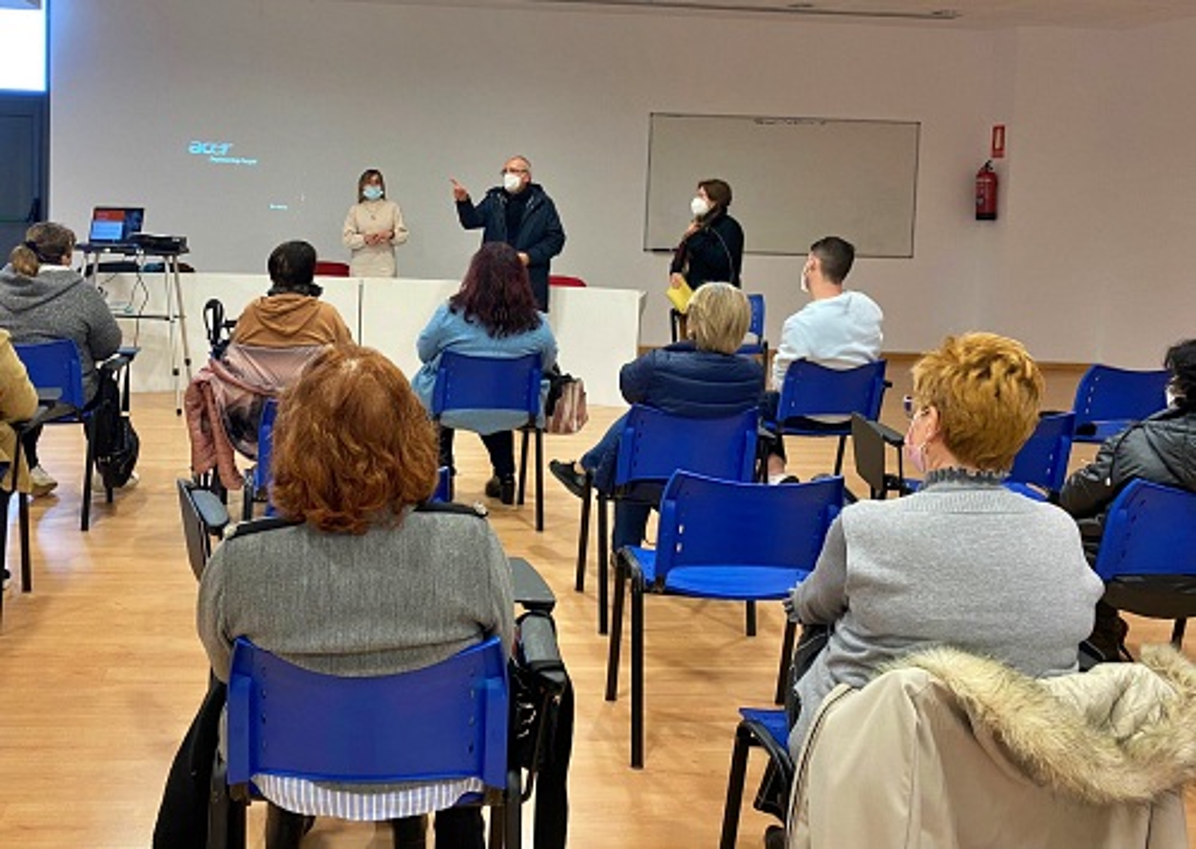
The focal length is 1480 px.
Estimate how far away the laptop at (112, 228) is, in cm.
883.6
